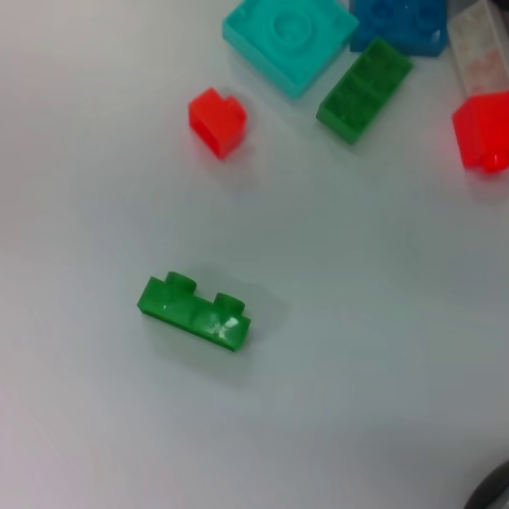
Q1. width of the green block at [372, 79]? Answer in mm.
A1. 16 mm.

